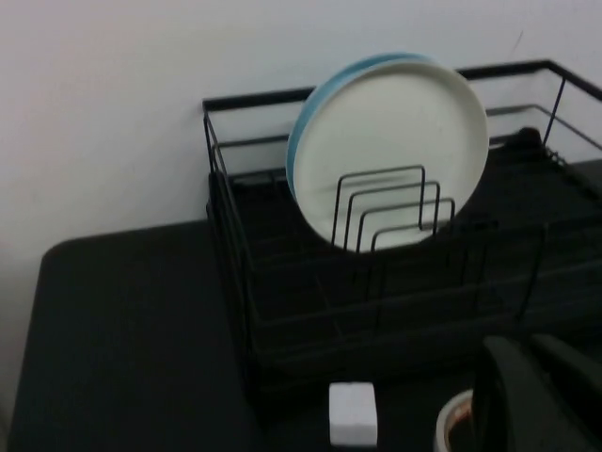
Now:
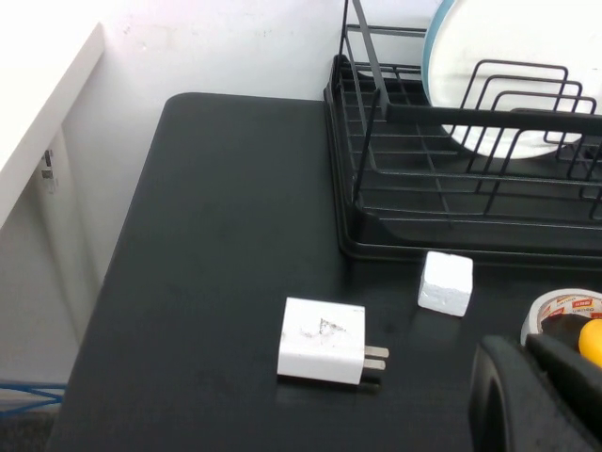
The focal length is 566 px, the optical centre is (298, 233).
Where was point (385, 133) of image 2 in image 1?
[270, 248]
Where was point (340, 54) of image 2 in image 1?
[212, 172]
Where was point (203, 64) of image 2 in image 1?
[76, 208]
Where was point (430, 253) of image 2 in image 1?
[331, 388]
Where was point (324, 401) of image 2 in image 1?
out of view
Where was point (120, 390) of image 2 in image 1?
out of view
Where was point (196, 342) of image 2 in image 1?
out of view
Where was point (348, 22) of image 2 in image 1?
[212, 145]
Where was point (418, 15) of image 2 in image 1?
[278, 123]
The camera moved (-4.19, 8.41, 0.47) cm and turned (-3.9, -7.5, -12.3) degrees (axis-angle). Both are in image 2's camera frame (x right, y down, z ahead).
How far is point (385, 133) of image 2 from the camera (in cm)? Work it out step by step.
In image 1: (270, 248)
Lens distortion: small
With the camera's turn undone = (270, 248) rotated by (3.9, 7.5, 12.3) degrees = (345, 211)
Shift in y = 211 - 133 = 78 px
Pixels from centre = 211 - 233 = -22 px
Depth = (focal length * move down - pixels from centre * move ahead) / shift = (566 * 8.41 - (-22) * 0.47) / 78 = (4760.06 - (-10.34)) / 78 = 4770.4 / 78 = 61.2 cm
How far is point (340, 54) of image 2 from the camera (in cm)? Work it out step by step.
In image 1: (212, 172)
Lens distortion: small
With the camera's turn undone = (212, 172) rotated by (3.9, 7.5, 12.3) degrees = (305, 125)
Shift in y = 125 - 54 = 71 px
Pixels from centre = 125 - 233 = -108 px
Depth = (focal length * move down - pixels from centre * move ahead) / shift = (566 * 8.41 - (-108) * 0.47) / 71 = (4760.06 - (-50.76)) / 71 = 4810.82 / 71 = 67.8 cm
